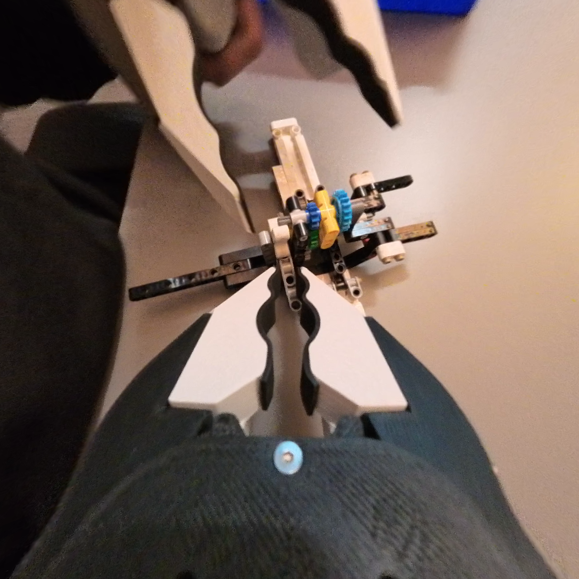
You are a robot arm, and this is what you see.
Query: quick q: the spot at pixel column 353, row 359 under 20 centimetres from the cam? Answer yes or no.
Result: Yes
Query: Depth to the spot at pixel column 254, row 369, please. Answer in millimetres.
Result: 73 millimetres
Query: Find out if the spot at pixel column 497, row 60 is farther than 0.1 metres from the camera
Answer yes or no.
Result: Yes
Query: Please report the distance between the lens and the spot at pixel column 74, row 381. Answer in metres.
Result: 0.149 metres
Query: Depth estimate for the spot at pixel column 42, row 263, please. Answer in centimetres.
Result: 14.1 centimetres
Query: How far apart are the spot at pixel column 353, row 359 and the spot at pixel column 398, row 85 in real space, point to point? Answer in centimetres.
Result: 24.5 centimetres
